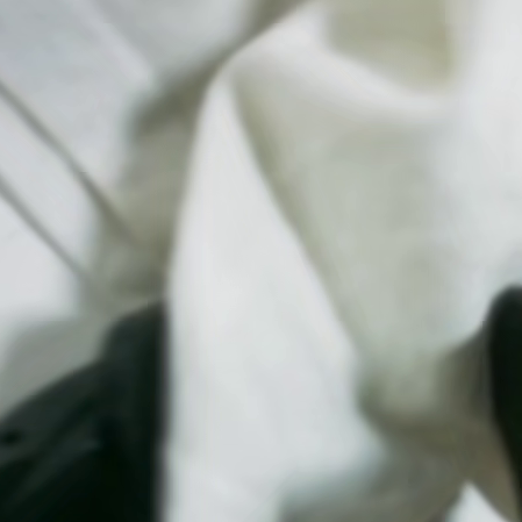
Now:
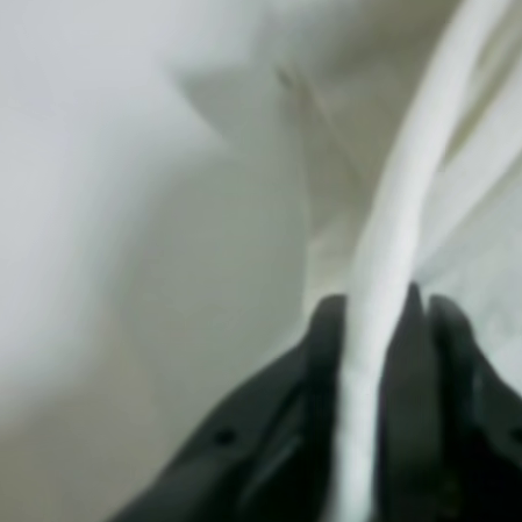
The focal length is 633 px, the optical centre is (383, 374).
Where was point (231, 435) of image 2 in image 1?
on the gripper
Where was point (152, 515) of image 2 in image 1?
on the gripper
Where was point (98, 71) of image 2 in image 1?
out of view
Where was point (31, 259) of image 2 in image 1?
out of view
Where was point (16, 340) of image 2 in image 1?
out of view
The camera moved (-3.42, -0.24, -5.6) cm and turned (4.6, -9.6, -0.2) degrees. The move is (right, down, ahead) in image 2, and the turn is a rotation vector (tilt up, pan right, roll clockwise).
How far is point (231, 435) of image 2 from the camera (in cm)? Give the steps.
Same point in image 1: it moves with the camera, so can't triangulate
Depth: about 8.6 cm
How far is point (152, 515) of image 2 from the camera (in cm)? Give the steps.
Same point in image 1: it moves with the camera, so can't triangulate
Depth: about 7.0 cm
